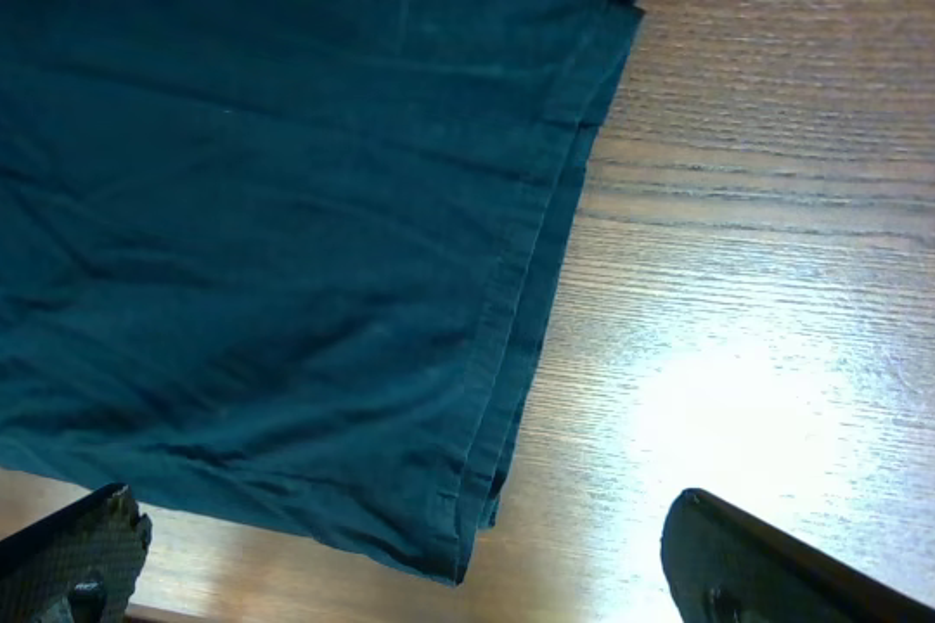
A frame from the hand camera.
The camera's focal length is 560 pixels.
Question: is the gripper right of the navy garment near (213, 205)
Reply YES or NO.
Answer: YES

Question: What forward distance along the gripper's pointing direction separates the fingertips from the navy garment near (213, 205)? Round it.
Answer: Roughly 6in.

